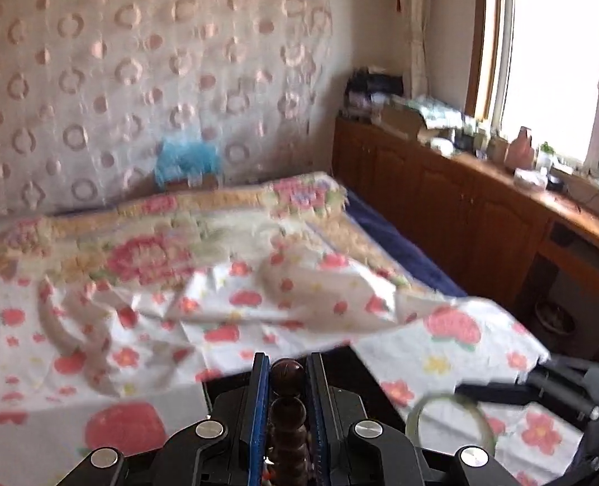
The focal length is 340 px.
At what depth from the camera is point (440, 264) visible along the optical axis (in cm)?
159.3

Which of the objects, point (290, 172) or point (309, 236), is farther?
point (290, 172)

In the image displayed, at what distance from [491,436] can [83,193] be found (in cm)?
207.1

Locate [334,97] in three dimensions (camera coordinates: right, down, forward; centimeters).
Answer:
(23.1, -95.4, 210.7)

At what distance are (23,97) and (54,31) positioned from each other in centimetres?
38.9

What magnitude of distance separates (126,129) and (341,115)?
1344 mm

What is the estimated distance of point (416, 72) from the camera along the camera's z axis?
1830 millimetres

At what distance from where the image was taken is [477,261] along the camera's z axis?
1.38m

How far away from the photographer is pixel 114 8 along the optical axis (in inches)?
50.92

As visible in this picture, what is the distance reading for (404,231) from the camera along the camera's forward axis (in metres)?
1.80

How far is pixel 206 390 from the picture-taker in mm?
227

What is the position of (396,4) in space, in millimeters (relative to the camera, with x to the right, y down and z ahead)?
(674, -1672, 1900)

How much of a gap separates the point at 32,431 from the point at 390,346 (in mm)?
380

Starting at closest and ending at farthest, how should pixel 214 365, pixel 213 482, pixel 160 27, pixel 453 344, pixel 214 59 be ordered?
1. pixel 213 482
2. pixel 453 344
3. pixel 214 365
4. pixel 160 27
5. pixel 214 59

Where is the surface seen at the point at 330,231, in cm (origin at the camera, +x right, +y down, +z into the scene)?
(10.7, -4.1, 118.6)

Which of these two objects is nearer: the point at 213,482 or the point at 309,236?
the point at 213,482

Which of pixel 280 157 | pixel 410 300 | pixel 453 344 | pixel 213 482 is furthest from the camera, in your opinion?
pixel 280 157

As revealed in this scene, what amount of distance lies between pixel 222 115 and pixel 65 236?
1191 mm

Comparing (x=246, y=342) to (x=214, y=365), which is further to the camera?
(x=246, y=342)

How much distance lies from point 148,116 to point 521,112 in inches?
81.48

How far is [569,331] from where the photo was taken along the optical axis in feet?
3.92

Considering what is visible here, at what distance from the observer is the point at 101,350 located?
0.58 meters

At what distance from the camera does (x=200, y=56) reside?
165.3 cm
